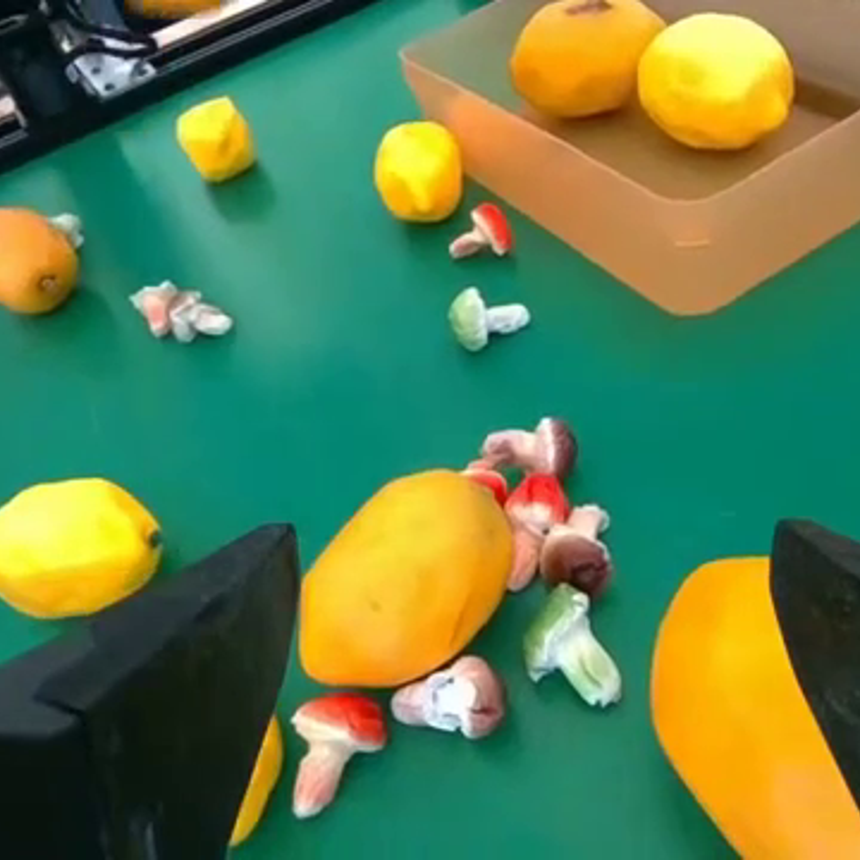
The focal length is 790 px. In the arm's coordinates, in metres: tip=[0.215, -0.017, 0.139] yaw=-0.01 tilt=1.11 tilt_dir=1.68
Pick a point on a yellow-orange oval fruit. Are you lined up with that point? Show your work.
Yellow-orange oval fruit: pixel (402, 596)
Going straight down, the gripper lands at: (635, 844)
Gap right in the image ≈ -0.057 m
Gap up in the image ≈ 0.059 m
Image right, in the arm's axes = (cos(yaw), sin(yaw)) = (cos(-0.01), sin(-0.01)) = (1.000, -0.010)
Image up, in the arm's axes = (-sin(yaw), cos(yaw)) = (0.010, 1.000)
Move = gap right * image right + gap up * image up = -0.057 * (1.000, -0.010) + 0.059 * (0.010, 1.000) = (-0.056, 0.060) m
Goal = tip + move = (0.215, -0.017) + (-0.056, 0.060) = (0.159, 0.043) m
Length of the move = sqrt((-0.056)^2 + 0.060^2) = 0.082 m
Lined up (within 0.02 m)? 0.082 >= 0.02, so no
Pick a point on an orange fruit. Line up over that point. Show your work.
Orange fruit: pixel (20, 252)
Going straight down, the gripper lands at: (635, 844)
Gap right in the image ≈ -0.297 m
Gap up in the image ≈ 0.310 m
Image right, in the arm's axes = (cos(yaw), sin(yaw)) = (cos(-0.01), sin(-0.01)) = (1.000, -0.010)
Image up, in the arm's axes = (-sin(yaw), cos(yaw)) = (0.010, 1.000)
Move = gap right * image right + gap up * image up = -0.297 * (1.000, -0.010) + 0.310 * (0.010, 1.000) = (-0.294, 0.313) m
Goal = tip + move = (0.215, -0.017) + (-0.294, 0.313) = (-0.079, 0.296) m
Length of the move = sqrt((-0.294)^2 + 0.313^2) = 0.429 m
Lined up to begin with (within 0.02 m)? 0.429 >= 0.02, so no
